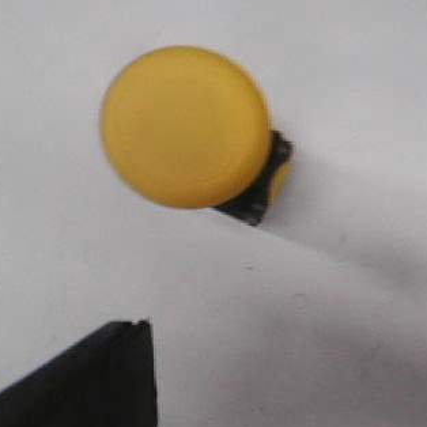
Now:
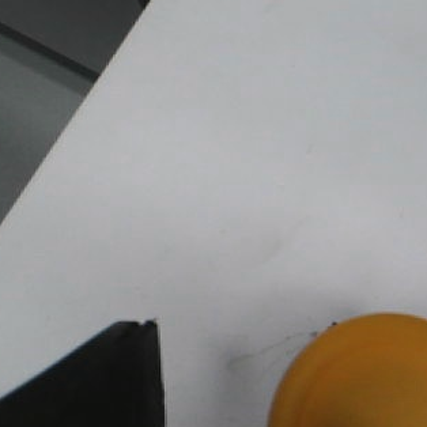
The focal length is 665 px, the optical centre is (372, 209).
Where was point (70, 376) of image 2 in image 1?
on the gripper
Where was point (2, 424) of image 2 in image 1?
on the gripper
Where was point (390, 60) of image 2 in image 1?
out of view
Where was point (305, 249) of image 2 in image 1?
hidden
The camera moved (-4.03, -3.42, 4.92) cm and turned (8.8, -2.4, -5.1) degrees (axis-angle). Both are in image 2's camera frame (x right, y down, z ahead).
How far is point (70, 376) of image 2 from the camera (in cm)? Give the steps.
In image 1: it moves with the camera, so can't triangulate
Depth by eye ≈ 8.7 cm
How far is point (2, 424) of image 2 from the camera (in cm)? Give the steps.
In image 1: it moves with the camera, so can't triangulate
Depth by eye ≈ 7.5 cm
